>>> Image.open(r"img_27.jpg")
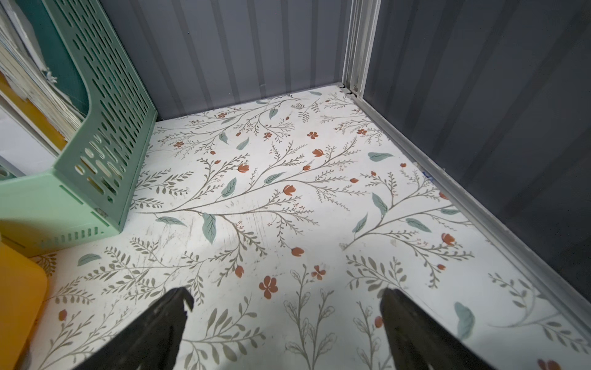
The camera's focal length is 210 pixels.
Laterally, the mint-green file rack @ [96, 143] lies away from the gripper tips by 20.6 centimetres to the left.
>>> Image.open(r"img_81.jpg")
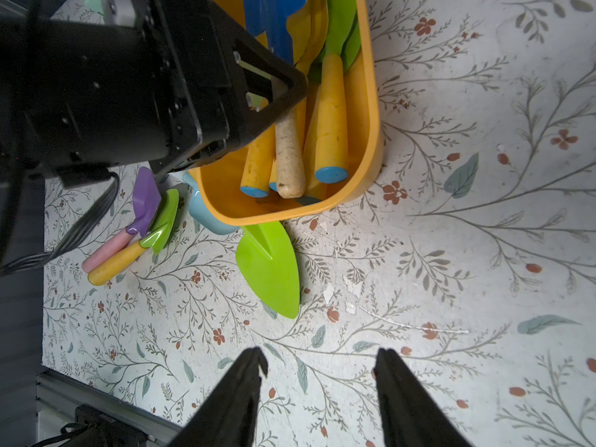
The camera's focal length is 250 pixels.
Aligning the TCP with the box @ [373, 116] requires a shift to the right.
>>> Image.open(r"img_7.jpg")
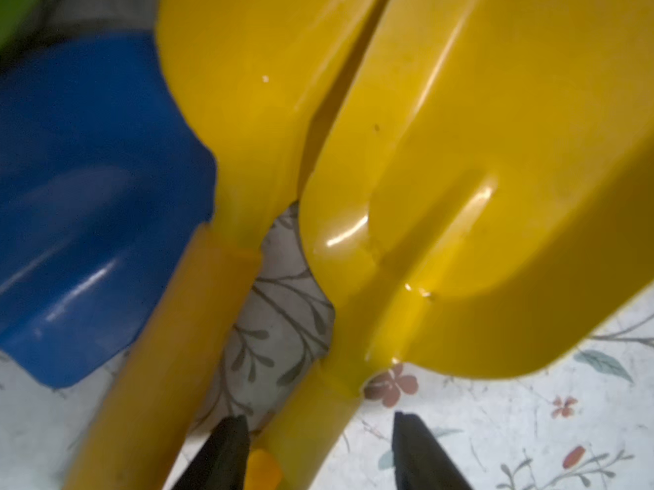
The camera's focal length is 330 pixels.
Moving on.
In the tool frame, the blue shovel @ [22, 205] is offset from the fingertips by 6.2 centimetres to the left, 6.3 centimetres up and 0.4 centimetres forward.
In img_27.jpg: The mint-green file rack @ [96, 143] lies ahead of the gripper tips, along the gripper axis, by 15.2 centimetres.
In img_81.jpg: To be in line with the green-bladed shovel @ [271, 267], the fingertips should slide 5.3 centimetres to the left.
